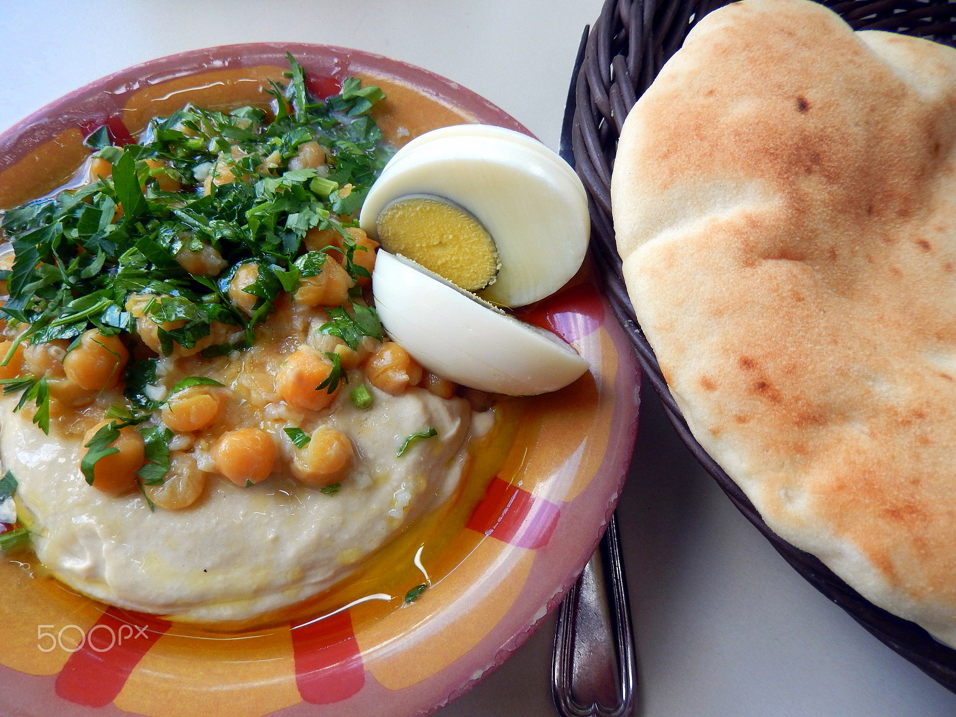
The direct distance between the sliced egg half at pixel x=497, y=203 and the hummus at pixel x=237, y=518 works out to 4 in.
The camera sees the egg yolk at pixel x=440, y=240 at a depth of 6 in.
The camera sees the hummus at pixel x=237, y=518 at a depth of 5 in.
